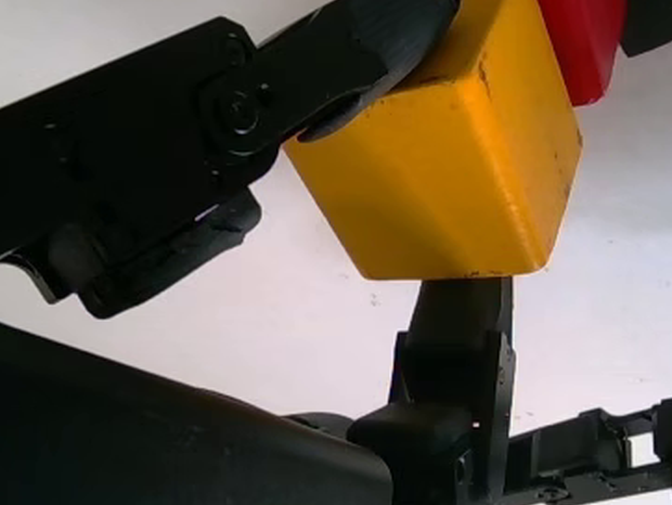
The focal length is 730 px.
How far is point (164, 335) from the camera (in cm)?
48.8
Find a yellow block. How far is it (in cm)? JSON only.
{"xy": [446, 182], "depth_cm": 13.4}
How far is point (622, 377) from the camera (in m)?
0.336
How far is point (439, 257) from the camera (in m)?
0.152
